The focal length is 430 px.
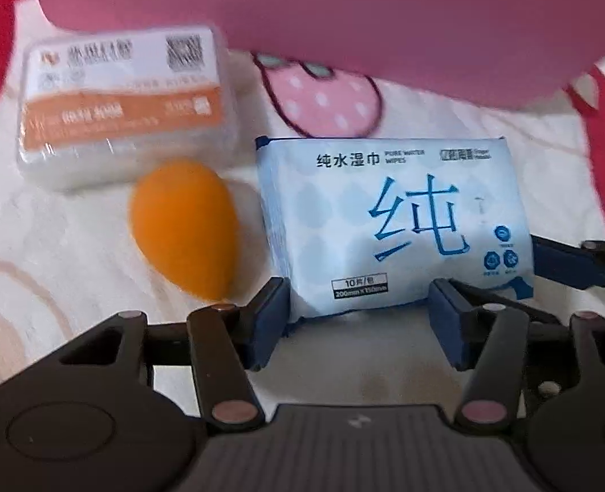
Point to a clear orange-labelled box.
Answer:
[124, 104]

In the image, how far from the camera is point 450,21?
0.153 meters

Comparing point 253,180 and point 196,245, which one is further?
point 253,180

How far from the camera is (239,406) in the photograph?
6.9 centimetres

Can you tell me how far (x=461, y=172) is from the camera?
158mm

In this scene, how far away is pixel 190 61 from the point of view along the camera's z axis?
0.490ft

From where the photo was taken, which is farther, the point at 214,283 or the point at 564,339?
the point at 214,283

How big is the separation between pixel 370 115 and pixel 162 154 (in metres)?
0.101

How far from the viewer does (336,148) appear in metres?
0.151

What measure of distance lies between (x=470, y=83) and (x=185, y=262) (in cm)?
16.3

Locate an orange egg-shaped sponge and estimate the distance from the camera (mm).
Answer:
(187,228), 142 mm

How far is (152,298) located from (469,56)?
0.174m

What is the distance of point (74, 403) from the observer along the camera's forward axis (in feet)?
0.207

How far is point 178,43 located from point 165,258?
8.3cm

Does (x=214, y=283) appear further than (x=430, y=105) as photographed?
No

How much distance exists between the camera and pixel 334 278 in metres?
0.144

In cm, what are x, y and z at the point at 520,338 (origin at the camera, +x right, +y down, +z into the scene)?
(4.6, 2.1, 8.1)

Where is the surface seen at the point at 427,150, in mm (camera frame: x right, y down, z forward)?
(48, -37, 157)

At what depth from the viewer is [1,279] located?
137 mm
